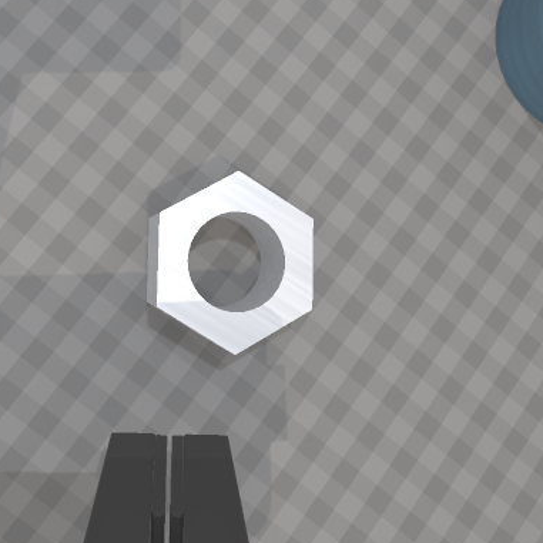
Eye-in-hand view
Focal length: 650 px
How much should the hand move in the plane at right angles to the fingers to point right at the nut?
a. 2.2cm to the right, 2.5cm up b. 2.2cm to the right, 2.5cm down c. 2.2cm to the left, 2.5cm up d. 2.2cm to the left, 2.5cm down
a. 2.2cm to the right, 2.5cm up
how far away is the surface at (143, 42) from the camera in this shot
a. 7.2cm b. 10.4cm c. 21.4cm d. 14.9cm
d. 14.9cm
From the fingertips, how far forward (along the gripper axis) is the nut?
3.0cm.
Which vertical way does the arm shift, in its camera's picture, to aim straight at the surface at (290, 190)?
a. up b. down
a. up
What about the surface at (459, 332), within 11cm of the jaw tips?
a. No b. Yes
b. Yes
